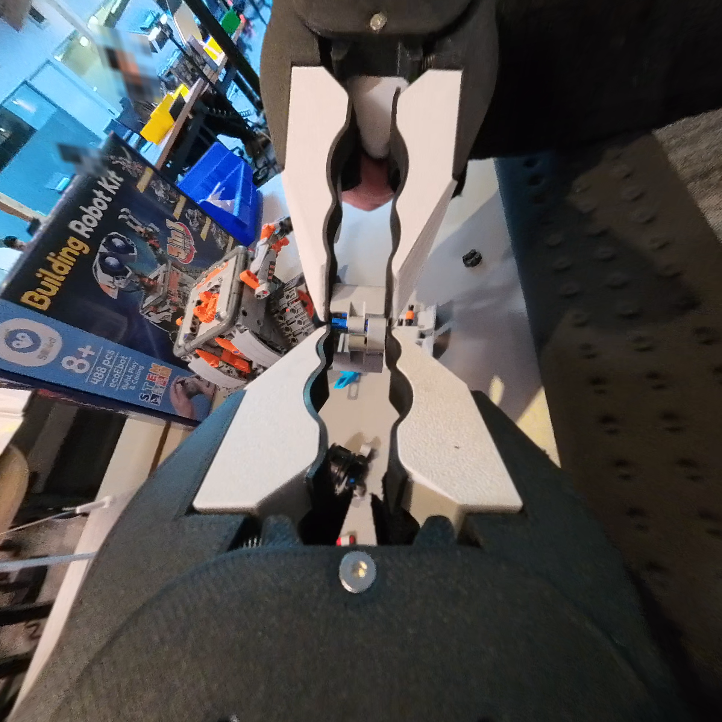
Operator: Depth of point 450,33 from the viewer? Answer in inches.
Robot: 4.6 inches.
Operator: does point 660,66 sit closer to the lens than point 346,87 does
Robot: No.
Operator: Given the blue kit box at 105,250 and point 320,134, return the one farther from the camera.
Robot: The blue kit box at 105,250.
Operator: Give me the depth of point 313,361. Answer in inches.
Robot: 4.2 inches.
